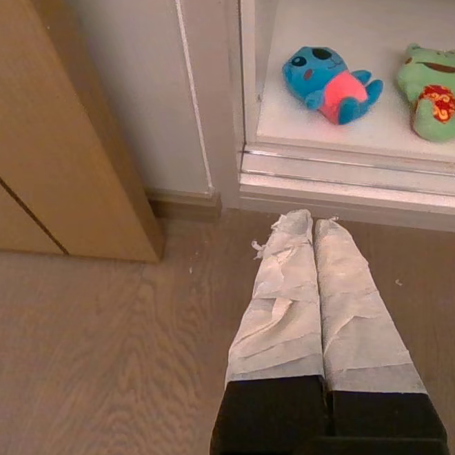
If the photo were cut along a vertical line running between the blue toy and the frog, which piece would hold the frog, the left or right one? right
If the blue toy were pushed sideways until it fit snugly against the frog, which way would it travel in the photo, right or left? right
